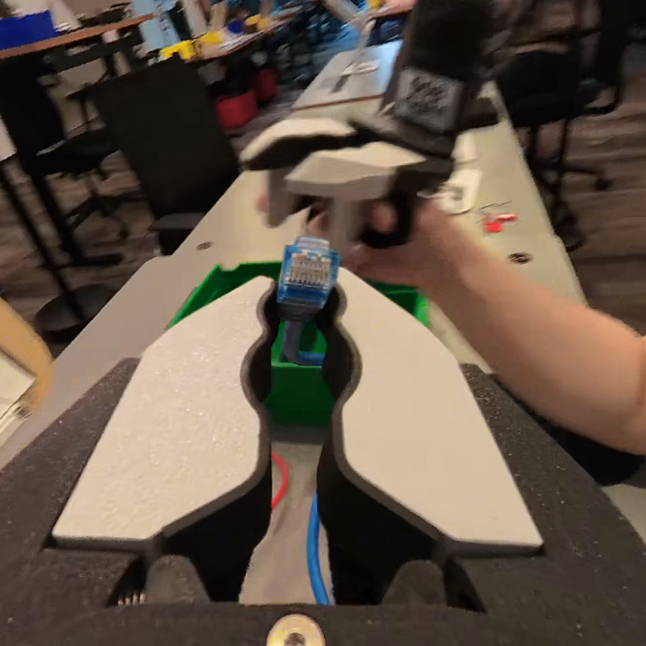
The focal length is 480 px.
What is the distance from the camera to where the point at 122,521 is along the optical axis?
0.064 meters

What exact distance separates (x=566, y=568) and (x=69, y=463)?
71 millimetres

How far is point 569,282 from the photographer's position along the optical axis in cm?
68.1

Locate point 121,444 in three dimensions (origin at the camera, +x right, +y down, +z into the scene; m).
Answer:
(-0.032, 0.019, 0.075)

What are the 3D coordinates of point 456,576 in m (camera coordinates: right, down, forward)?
(0.017, 0.032, 0.063)

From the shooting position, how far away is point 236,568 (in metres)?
0.415

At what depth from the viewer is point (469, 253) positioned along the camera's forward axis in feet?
1.197

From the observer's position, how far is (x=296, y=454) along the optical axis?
0.512 metres

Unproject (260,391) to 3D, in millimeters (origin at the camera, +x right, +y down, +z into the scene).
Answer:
(-14, 15, 103)

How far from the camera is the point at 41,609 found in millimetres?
55

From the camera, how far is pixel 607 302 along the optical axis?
1743 millimetres

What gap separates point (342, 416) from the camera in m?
0.083

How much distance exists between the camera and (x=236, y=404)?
8.4 cm
